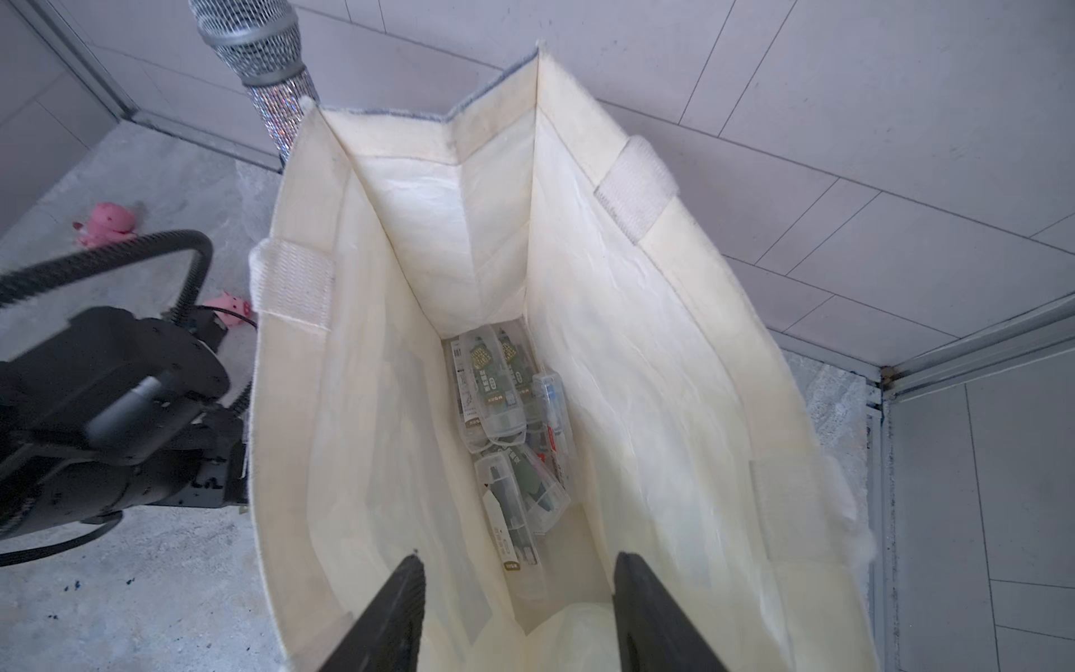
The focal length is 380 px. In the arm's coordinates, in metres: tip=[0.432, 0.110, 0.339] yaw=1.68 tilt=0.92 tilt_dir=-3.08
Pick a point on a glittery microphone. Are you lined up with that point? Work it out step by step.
Glittery microphone: at (248, 29)
Where the gripper would land, going straight down: (503, 557)
Gap right in the image ≈ -0.145 m
Gap up in the image ≈ 0.231 m
Image right, in the arm's axes = (cos(yaw), sin(yaw)) = (cos(1.68), sin(1.68)) = (-0.109, 0.994)
Image up, in the arm's axes = (-sin(yaw), cos(yaw)) = (-0.994, -0.109)
Move = gap right × image right + gap up × image up = -0.145 × (-0.109, 0.994) + 0.231 × (-0.994, -0.109) = (-0.214, -0.169) m
New position = tip + move = (0.432, 0.110) + (-0.214, -0.169) = (0.218, -0.059) m
Distance to move = √((-0.214)² + (-0.169)²) = 0.273 m
Lined up (within 0.02 m)? 0.273 ≥ 0.02, so no
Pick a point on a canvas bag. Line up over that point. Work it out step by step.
Canvas bag: at (498, 211)
Where the gripper would land, going straight down: (503, 557)
Gap right in the image ≈ -0.014 m
Gap up in the image ≈ 0.214 m
Image right, in the arm's axes = (cos(yaw), sin(yaw)) = (cos(1.68), sin(1.68)) = (-0.109, 0.994)
Image up, in the arm's axes = (-sin(yaw), cos(yaw)) = (-0.994, -0.109)
Move = gap right × image right + gap up × image up = -0.014 × (-0.109, 0.994) + 0.214 × (-0.994, -0.109) = (-0.211, -0.037) m
New position = tip + move = (0.432, 0.110) + (-0.211, -0.037) = (0.221, 0.073) m
Distance to move = √((-0.211)² + (-0.037)²) = 0.214 m
Lined up to begin with (within 0.02 m)? 0.214 ≥ 0.02, so no
